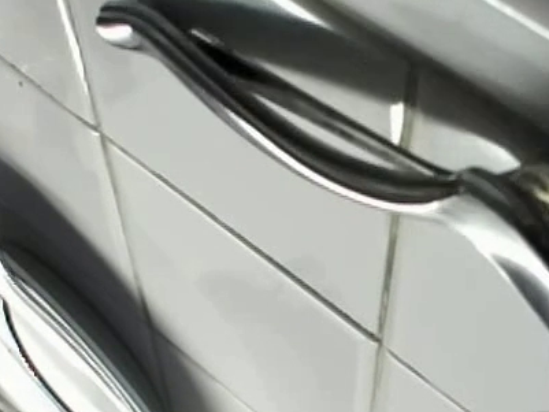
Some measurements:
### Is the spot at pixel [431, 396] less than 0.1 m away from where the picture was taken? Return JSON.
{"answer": false}

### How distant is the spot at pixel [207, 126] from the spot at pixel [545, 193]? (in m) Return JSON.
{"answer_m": 0.120}

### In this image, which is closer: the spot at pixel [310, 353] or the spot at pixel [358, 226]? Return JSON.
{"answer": "spot at pixel [358, 226]"}

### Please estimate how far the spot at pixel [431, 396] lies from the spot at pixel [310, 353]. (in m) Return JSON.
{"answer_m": 0.053}

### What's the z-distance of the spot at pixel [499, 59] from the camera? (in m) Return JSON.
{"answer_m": 0.172}

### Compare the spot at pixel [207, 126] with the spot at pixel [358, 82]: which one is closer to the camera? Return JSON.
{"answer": "spot at pixel [358, 82]"}

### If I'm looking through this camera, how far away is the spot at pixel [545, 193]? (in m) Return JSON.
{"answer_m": 0.166}

